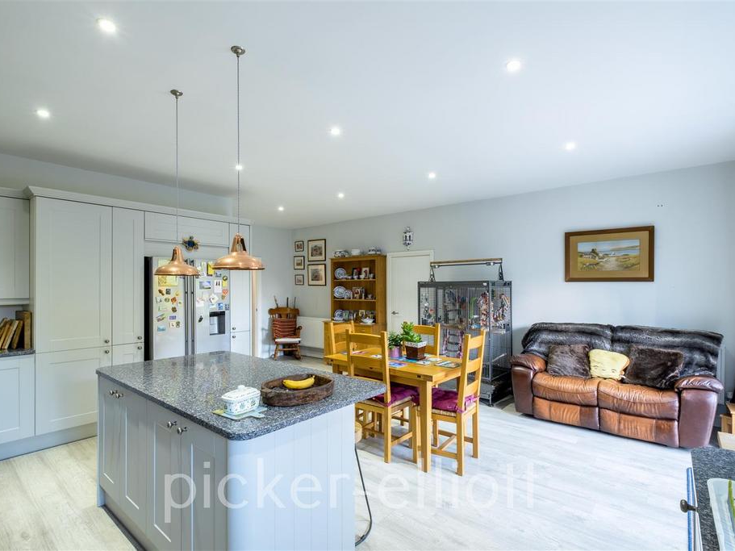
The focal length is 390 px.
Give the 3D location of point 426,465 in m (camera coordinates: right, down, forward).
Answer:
(0.45, 1.46, 2.99)

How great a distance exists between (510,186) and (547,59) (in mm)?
2845

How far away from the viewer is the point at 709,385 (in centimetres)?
336

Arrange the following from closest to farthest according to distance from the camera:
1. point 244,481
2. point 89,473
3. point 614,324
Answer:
point 244,481 < point 89,473 < point 614,324

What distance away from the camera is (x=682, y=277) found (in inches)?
165

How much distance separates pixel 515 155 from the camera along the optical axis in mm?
3637

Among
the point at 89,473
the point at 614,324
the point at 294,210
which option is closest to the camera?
the point at 89,473

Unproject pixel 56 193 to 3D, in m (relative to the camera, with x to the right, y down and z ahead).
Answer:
(-2.78, -0.73, 3.32)

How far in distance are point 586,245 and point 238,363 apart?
4.16 meters

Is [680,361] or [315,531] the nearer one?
[315,531]

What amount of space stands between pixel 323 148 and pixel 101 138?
1.79 metres

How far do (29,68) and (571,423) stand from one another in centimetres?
505

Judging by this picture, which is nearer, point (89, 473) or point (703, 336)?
point (89, 473)

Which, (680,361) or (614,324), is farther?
(614,324)

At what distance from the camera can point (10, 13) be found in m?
1.64

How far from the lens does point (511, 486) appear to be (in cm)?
283

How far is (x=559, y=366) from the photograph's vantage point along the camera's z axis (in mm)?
4196

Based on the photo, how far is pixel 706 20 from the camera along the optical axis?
183cm

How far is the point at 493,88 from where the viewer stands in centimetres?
240

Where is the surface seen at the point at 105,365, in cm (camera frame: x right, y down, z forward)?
(-253, 86, 361)

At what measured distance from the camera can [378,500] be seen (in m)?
2.63

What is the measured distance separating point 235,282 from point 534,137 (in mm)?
3489

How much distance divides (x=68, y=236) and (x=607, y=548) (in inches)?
182
